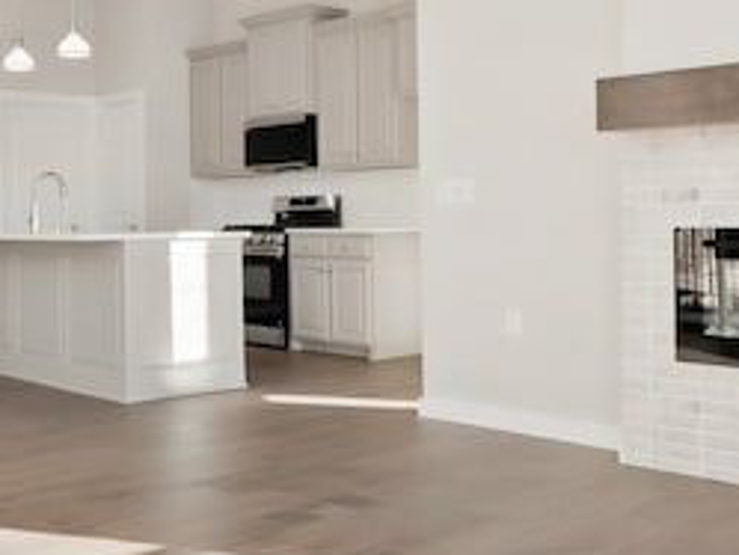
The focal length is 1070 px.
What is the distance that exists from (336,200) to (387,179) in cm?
52

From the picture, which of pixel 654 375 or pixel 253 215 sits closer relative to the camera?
pixel 654 375

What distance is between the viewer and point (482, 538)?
3285 mm

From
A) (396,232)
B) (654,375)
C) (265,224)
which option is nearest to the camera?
(654,375)

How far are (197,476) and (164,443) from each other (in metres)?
0.63

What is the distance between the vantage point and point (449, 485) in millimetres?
3901

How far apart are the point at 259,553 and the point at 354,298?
4152mm

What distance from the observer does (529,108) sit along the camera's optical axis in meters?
4.70

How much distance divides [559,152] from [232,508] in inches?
81.9

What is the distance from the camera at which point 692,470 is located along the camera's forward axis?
4.04 metres

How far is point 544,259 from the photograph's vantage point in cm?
470

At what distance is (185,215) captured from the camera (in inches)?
362

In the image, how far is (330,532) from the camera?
3.32 meters

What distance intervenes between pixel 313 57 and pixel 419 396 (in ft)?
10.8

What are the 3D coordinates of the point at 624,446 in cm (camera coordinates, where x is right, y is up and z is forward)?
(97, -64, 423)

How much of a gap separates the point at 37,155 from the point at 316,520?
6517 millimetres

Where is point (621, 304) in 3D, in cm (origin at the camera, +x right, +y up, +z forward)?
(98, -10, 427)

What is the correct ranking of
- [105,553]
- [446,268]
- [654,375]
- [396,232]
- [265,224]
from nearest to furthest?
[105,553], [654,375], [446,268], [396,232], [265,224]

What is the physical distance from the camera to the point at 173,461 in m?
4.26

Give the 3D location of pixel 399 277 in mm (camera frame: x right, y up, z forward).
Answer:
(192, 10, 7300)

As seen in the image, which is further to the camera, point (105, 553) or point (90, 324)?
point (90, 324)

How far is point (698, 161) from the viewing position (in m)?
3.99
